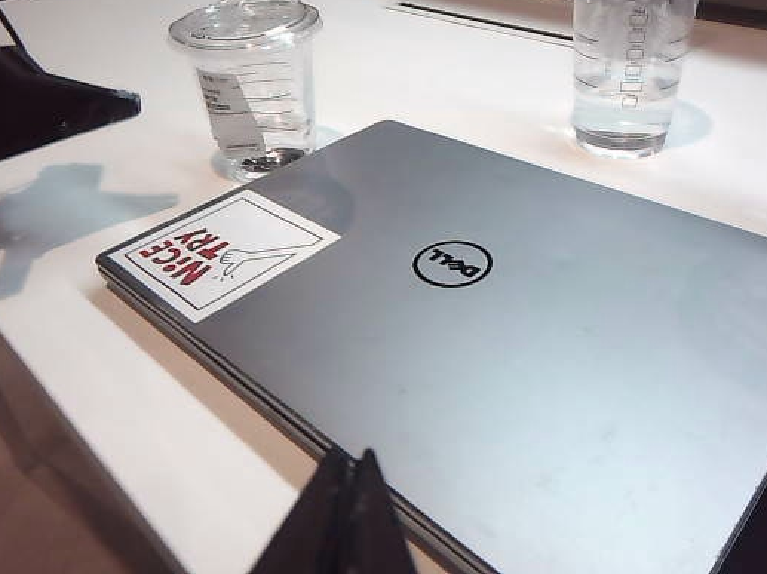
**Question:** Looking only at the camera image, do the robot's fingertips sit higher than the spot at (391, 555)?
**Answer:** yes

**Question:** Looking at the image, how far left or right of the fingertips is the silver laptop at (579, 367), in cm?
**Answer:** 7.2 cm right

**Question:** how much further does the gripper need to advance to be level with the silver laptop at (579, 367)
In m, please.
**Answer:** 0.141 m

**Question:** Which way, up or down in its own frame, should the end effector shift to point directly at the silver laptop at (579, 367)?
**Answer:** down

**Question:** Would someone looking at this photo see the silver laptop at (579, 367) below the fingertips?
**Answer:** no

